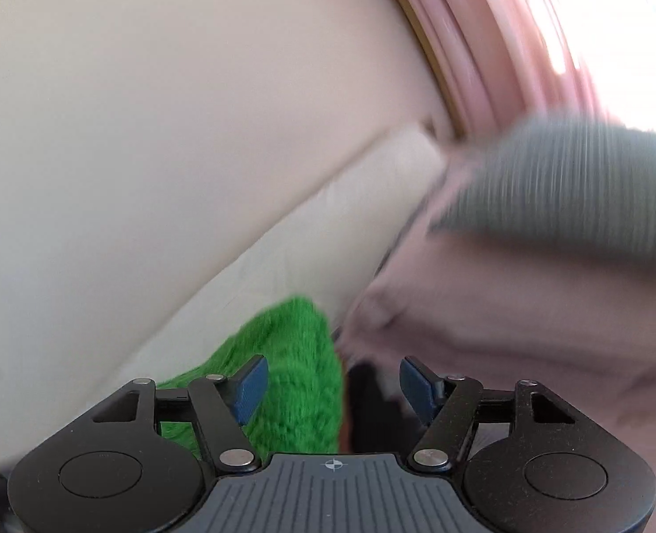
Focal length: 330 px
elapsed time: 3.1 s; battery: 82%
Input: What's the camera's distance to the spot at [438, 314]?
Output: approx. 15.8 inches
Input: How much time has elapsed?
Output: 3.1 s
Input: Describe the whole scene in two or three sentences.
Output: A black gripper with two blue-tipped fingers is at the bottom of the view, in front of a fuzzy bright green item. Behind it are a white cushion or padded surface along a plain pale wall, pink bedding and a grey ribbed pillow. Pink curtains hang beside a bright window at the top right.
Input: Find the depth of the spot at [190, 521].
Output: approx. 1.5 inches
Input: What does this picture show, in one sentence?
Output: It shows a gripper's view of soft furnishings, with a fuzzy green item, pink bedding and a grey ribbed pillow near a pale wall and pink curtains.
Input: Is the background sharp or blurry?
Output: Somewhat blurry
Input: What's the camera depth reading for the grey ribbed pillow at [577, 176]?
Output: approx. 9.5 inches
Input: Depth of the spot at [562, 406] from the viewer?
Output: approx. 2.6 inches
